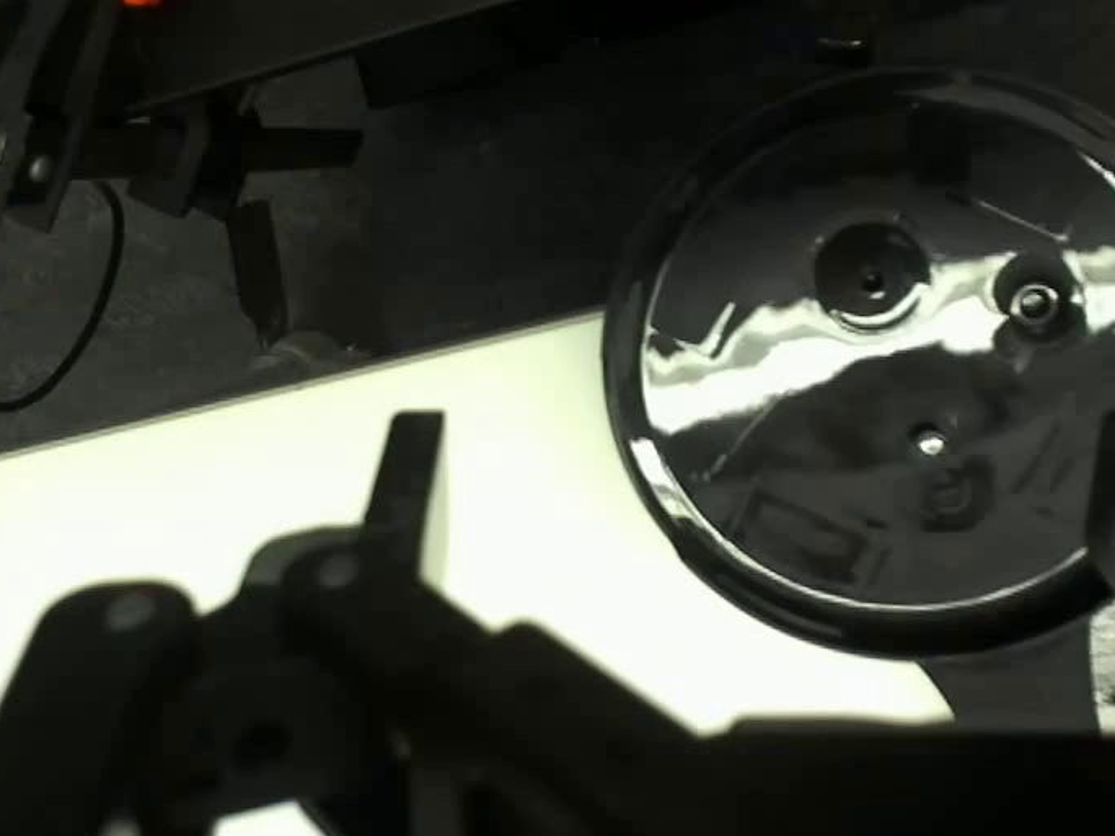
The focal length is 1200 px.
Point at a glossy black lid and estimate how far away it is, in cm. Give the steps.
Position in the image: (923, 276)
Edges: (725, 592), (1104, 119)
Span in the image = √((1104 − 725)² + (592 − 119)²) = 606 px
Physical span ≈ 11.8 cm
Distance from the camera = focal length × physical span / span in the image = 1200 × 11.8 / 606 = 23.4 cm
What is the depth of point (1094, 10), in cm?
93.9
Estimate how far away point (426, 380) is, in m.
0.291
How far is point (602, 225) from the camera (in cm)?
104.1
